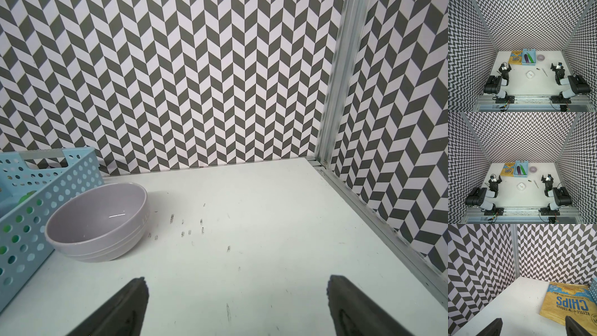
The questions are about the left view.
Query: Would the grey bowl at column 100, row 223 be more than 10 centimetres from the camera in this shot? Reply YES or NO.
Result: YES
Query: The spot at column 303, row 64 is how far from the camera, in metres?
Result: It's about 0.44 metres away.
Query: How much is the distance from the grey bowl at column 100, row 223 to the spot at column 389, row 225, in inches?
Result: About 20 inches apart.
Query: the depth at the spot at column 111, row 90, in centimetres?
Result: 41 centimetres from the camera.
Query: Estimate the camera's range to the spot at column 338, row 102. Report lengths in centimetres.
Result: It's 46 centimetres away.
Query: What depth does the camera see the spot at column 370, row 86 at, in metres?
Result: Depth: 0.38 metres.
